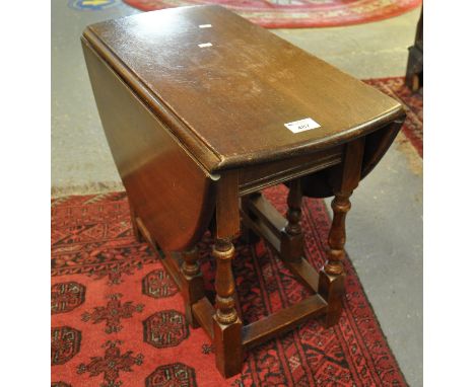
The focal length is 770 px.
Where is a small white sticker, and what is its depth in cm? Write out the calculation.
Pixel: (301, 125)
Edges: (285, 127), (319, 124)
Apparent size = √((319 − 285)² + (127 − 124)²) = 34 px
Physical size ≈ 5.5 cm
Depth = focal length × physical size ÷ apparent size = 770 × 5.5 ÷ 34 = 124.6 cm
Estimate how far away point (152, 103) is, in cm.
131.6
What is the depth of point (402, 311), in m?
1.659
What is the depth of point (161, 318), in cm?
163.4
